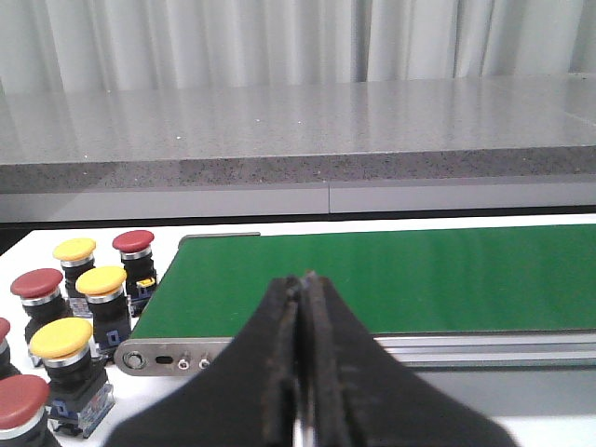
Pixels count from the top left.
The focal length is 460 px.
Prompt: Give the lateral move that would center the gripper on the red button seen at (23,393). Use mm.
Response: 155 mm left

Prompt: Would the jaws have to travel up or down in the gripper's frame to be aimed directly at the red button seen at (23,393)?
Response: down

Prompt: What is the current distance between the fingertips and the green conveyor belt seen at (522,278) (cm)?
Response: approx. 30.1 cm

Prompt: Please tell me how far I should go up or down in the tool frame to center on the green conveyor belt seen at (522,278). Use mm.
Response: 109 mm down

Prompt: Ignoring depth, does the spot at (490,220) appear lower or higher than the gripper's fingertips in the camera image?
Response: higher

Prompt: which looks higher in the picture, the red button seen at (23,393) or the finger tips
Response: the finger tips

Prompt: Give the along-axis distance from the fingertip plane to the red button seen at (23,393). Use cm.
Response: approx. 11.4 cm

